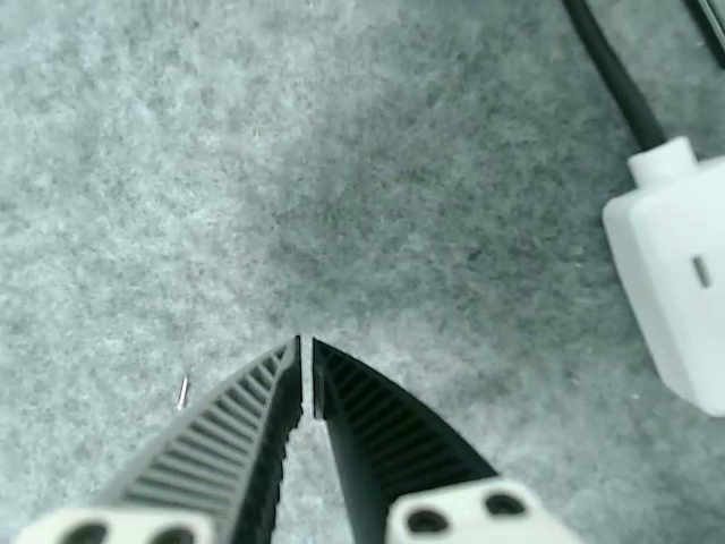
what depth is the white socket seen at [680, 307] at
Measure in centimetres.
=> 9.8 cm.
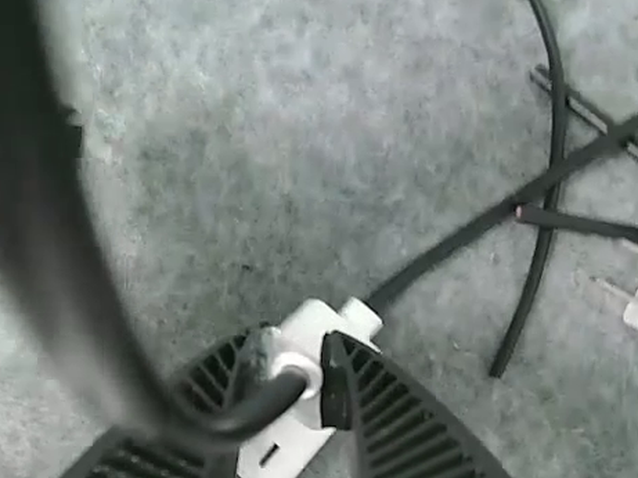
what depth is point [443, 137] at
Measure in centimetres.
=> 20.9 cm.
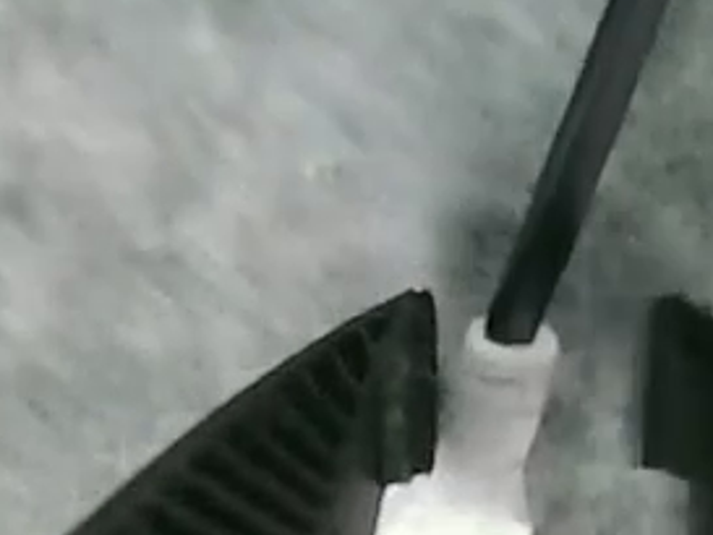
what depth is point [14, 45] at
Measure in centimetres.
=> 12.4 cm.
